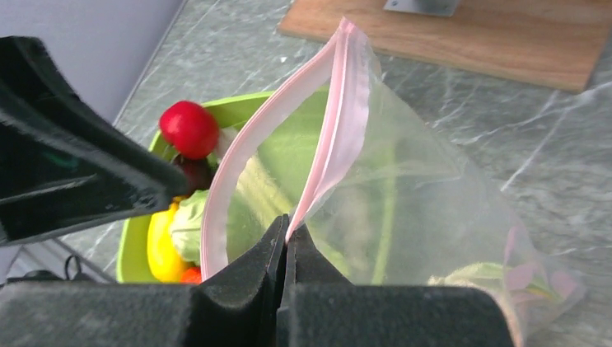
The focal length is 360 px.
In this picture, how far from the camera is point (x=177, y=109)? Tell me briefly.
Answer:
In camera coordinates, point (x=177, y=109) has a depth of 0.462 m.
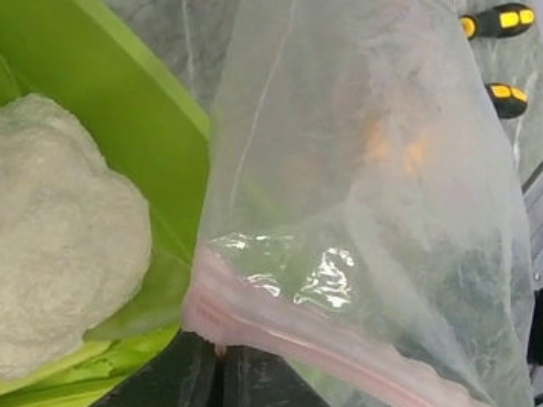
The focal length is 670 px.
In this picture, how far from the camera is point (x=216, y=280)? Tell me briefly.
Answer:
In camera coordinates, point (x=216, y=280) has a depth of 0.126 m.
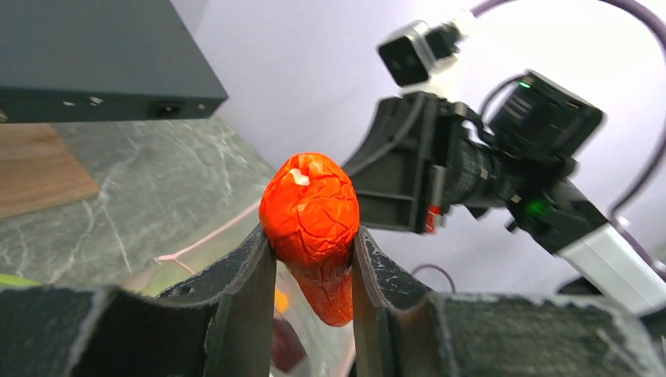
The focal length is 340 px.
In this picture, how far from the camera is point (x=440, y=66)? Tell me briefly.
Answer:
In camera coordinates, point (x=440, y=66) has a depth of 0.259 m.
